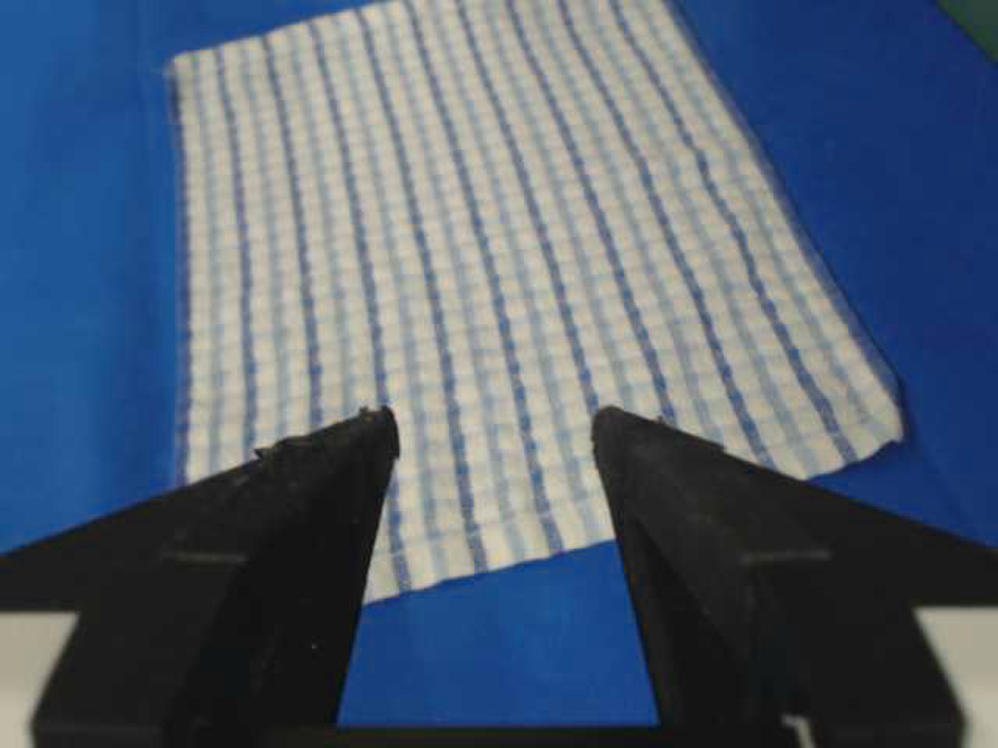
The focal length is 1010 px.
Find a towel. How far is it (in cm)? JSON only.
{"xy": [496, 222], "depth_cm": 46.0}
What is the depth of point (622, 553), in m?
0.137
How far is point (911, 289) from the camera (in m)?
0.406
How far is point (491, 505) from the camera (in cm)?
36.3
